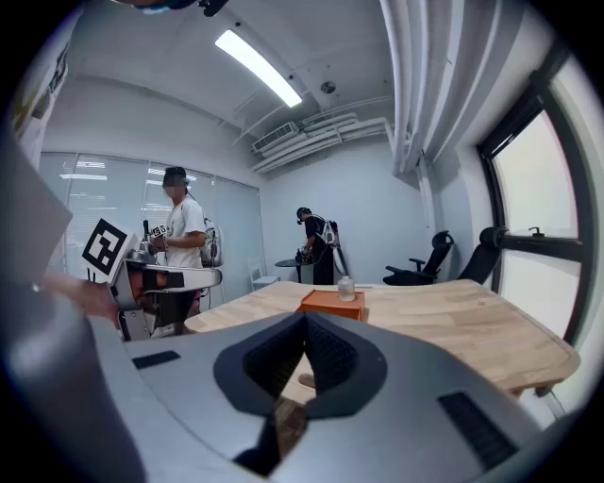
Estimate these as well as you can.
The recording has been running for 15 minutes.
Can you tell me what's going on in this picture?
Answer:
A gripper is held up to a wooden table with an orange box-like object on it, while two people wearing backpacks stand farther back in a white room.
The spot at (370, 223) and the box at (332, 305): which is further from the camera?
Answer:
Between the spot at (370, 223) and the box at (332, 305), the more distant from the lens is the spot at (370, 223).
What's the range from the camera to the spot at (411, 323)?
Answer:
The z-distance from the camera to the spot at (411, 323) is 0.39 m.
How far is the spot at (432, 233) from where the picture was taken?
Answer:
Measured from the camera, the spot at (432, 233) is 1.39 m away.
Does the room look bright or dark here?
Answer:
Fairly bright and evenly lit.
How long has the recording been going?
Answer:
It has been going for 15 minutes.
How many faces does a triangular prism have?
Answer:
A triangular prism has five faces.
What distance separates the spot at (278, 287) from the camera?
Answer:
The distance from the camera to the spot at (278, 287) is 1.03 m.
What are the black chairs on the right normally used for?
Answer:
They are normally used for sitting on.
